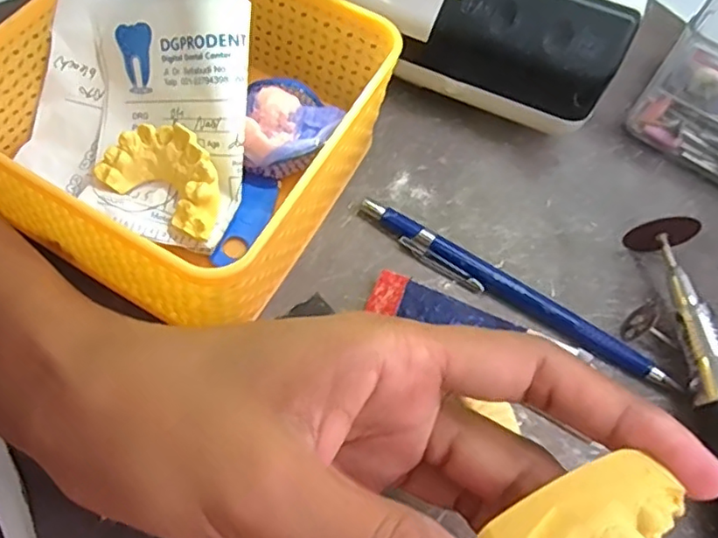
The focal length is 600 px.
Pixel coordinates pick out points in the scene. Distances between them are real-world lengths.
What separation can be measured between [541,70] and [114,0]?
17.6 cm

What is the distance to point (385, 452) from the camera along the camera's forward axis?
0.17m

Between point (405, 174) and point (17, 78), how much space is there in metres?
0.17

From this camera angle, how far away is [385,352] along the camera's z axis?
0.16 meters

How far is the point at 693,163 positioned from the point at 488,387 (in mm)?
203

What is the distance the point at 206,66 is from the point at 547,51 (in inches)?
5.36

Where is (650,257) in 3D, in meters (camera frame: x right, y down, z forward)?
(0.119, -0.007, 0.277)

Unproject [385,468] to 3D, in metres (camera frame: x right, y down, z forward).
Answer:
(0.006, 0.055, 0.177)

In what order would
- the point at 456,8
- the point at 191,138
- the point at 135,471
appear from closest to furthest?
the point at 135,471
the point at 191,138
the point at 456,8

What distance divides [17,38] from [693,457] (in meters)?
0.24

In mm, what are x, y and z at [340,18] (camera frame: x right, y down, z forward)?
(-8, -101, 235)

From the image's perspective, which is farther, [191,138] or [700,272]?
[700,272]

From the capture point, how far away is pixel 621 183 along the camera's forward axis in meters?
0.29

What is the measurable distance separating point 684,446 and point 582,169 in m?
0.17

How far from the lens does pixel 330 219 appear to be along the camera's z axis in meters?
0.26

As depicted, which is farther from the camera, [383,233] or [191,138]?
[383,233]

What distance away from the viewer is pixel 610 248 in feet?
0.91

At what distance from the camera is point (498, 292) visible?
249 mm

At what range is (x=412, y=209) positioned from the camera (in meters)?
0.27

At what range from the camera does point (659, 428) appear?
15.6 cm

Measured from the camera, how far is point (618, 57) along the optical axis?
9.83 inches

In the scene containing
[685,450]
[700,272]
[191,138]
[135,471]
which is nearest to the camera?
[135,471]
